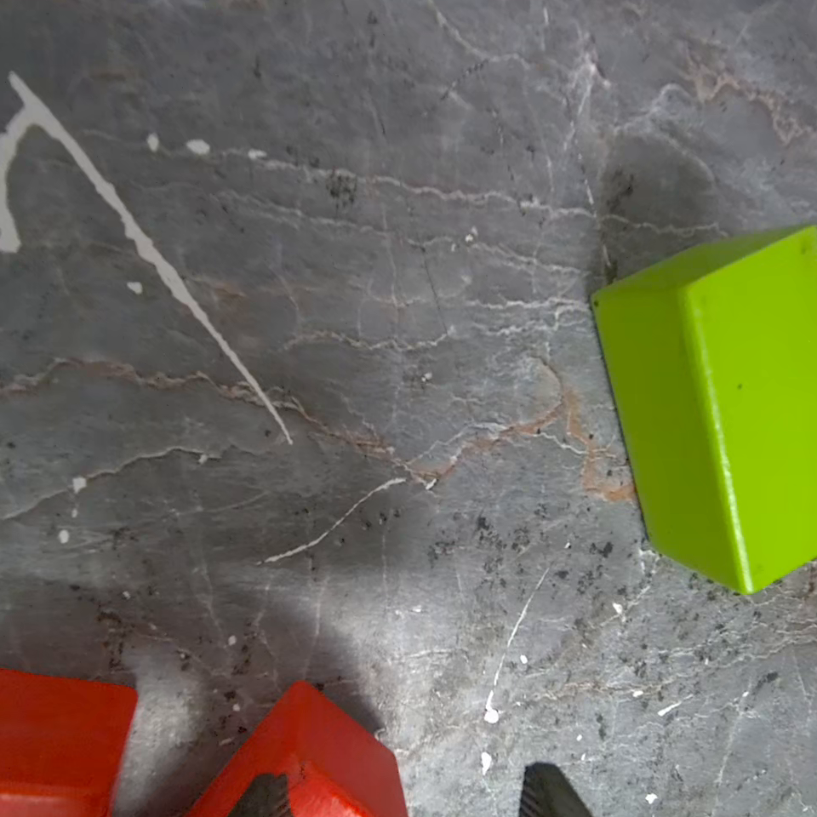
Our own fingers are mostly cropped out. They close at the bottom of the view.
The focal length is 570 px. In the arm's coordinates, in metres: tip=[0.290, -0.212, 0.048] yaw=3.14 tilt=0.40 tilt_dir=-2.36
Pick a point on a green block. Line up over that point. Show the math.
Green block: pixel (716, 330)
Going straight down, the gripper lands at: (360, 695)
Offset right in the image ≈ 0.058 m
Offset up in the image ≈ 0.073 m
Image right, in the arm's axes = (cos(yaw), sin(yaw)) = (cos(3.14), sin(3.14)) = (-1.000, 0.002)
Image up, in the arm's axes = (-sin(yaw), cos(yaw)) = (-0.002, -1.000)
Move = offset right × image right + offset up × image up = 0.058 × (-1.000, 0.002) + 0.073 × (-0.002, -1.000) = (-0.058, -0.073) m
Target = tip + move = (0.290, -0.212) + (-0.058, -0.073) = (0.232, -0.285) m
Length of the move = √((-0.058)² + (-0.073)²) = 0.093 m
Lined up before the move (within 0.02 m)? 0.093 ≥ 0.02, so no
